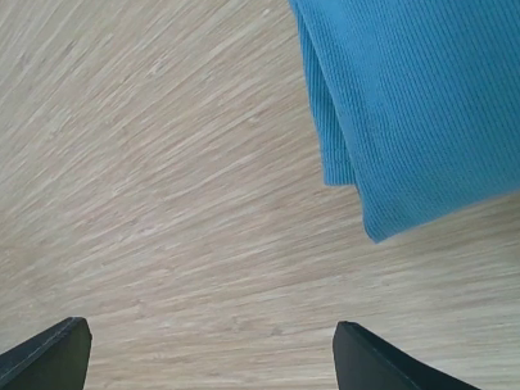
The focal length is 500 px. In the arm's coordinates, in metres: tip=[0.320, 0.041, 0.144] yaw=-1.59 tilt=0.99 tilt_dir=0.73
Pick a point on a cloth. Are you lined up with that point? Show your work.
Cloth: pixel (468, 76)
Where the gripper would land if it went straight down: (411, 263)
Error right in the image ≈ 0.034 m
Error up in the image ≈ 0.077 m
Image right, in the arm's axes = (cos(yaw), sin(yaw)) = (cos(-1.59), sin(-1.59)) = (-0.019, -1.000)
Image up, in the arm's axes = (-sin(yaw), cos(yaw)) = (1.000, -0.019)
Move = error right · image right + error up · image up = 0.034 · (-0.019, -1.000) + 0.077 · (1.000, -0.019) = (0.076, -0.035) m
Target = tip + move = (0.320, 0.041) + (0.076, -0.035) = (0.396, 0.006) m
Length of the move = √(0.076² + (-0.035)²) = 0.084 m
Lined up (within 0.02 m)? 0.084 ≥ 0.02, so no
